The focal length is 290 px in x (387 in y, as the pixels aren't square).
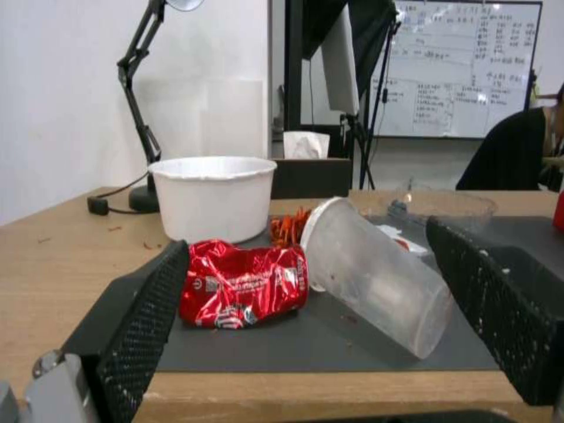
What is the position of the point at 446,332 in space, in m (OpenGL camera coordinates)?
(0.162, -0.087, -0.279)

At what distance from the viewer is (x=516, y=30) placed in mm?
2390

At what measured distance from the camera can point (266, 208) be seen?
509 mm

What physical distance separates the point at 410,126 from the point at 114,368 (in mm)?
2817

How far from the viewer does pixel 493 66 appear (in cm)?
244.5

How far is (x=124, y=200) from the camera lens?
28.11 inches

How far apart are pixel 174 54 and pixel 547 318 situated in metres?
0.876

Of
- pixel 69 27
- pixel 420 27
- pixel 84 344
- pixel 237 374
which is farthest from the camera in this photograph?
pixel 420 27

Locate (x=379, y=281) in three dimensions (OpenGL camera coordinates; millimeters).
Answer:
(88, -45, -256)

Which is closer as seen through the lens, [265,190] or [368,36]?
[265,190]

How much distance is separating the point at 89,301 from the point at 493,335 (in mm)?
385

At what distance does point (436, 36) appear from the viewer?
7.829 ft

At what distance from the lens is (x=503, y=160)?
5.345 feet

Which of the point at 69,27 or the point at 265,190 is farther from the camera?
the point at 69,27

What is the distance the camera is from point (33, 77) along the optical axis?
30.68 inches

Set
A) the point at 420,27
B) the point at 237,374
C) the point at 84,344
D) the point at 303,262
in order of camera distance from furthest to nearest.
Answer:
the point at 420,27 → the point at 303,262 → the point at 237,374 → the point at 84,344

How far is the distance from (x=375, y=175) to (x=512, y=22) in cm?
144.6

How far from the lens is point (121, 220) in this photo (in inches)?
22.93

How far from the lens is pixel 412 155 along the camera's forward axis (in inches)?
108.32

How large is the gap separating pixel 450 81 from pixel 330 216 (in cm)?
272.4

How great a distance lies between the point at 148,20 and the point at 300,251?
1.853 ft

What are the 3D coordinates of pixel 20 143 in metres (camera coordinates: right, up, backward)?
(-0.746, 0.152, -0.808)

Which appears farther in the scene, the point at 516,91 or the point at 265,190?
the point at 516,91
